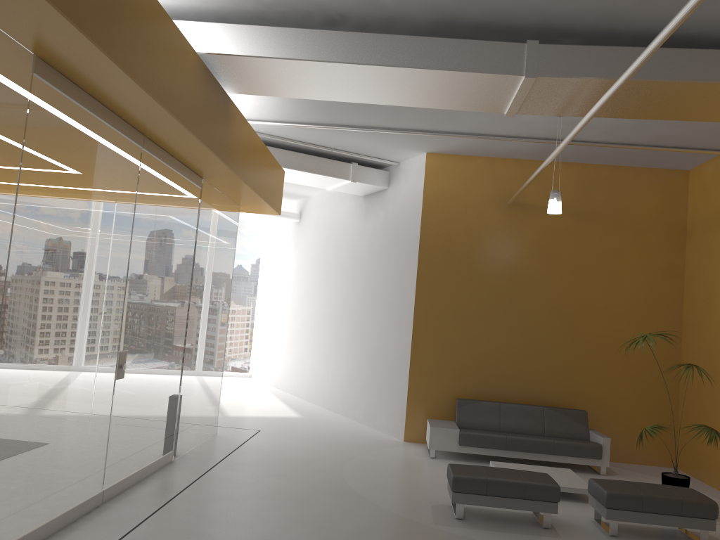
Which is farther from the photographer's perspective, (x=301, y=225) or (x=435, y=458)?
(x=301, y=225)

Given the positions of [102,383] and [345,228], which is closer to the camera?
[102,383]

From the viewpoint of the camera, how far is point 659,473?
28.7ft

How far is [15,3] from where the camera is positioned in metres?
3.28

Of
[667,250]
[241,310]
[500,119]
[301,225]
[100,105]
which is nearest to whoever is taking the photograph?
[100,105]

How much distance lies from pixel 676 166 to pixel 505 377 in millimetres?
4106

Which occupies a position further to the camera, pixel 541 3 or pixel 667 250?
pixel 667 250

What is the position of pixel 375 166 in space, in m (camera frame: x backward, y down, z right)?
(-11.00, -1.83, 0.27)

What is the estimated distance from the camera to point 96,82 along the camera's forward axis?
14.4 feet

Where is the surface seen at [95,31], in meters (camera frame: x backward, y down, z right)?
(-3.72, -1.42, -1.58)

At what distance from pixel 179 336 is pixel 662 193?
292 inches

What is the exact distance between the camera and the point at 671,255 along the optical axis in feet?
31.1

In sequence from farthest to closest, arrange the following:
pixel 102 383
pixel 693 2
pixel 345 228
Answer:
pixel 345 228 → pixel 102 383 → pixel 693 2

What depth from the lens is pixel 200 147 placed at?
5932 mm

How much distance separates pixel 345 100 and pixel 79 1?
3279 millimetres

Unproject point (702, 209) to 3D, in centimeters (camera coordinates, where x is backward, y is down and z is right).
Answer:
(-905, -87, 498)

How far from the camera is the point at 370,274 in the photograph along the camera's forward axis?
11.1 metres

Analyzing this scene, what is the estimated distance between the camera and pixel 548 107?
6.15 m

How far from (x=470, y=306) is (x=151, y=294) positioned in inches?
201

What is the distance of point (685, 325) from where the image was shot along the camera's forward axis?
9316mm

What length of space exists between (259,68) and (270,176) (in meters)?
2.95

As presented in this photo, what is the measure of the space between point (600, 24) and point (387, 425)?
6696 mm

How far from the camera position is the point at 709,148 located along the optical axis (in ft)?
27.7
